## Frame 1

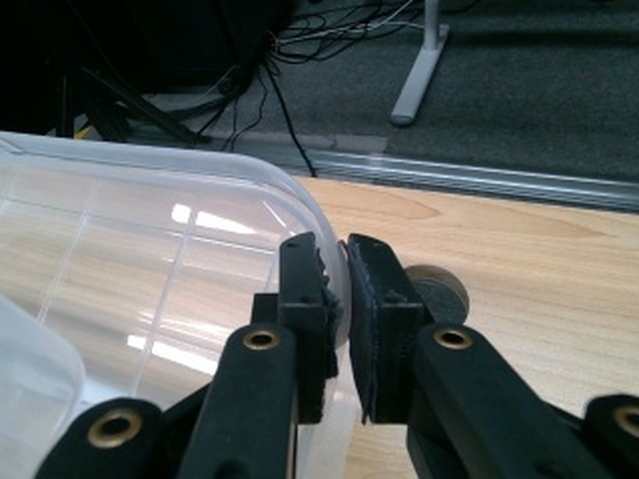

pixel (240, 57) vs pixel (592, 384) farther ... pixel (240, 57)
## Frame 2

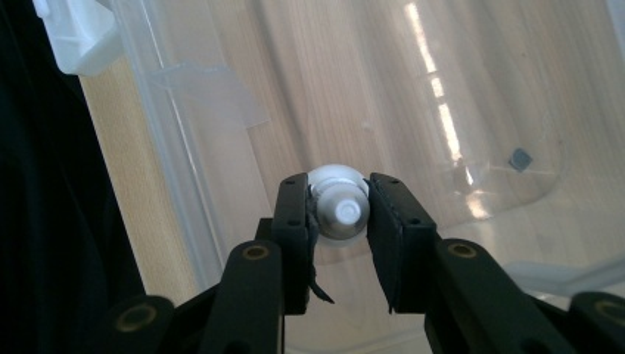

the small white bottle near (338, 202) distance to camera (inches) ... 4
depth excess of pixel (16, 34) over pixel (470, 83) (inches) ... 2
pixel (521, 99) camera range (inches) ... 7
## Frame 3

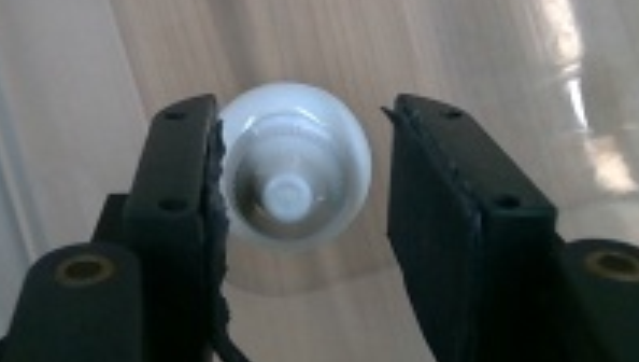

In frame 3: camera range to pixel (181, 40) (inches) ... 7
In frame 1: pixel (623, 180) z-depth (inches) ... 42
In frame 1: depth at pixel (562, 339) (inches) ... 9
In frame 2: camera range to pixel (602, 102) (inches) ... 7
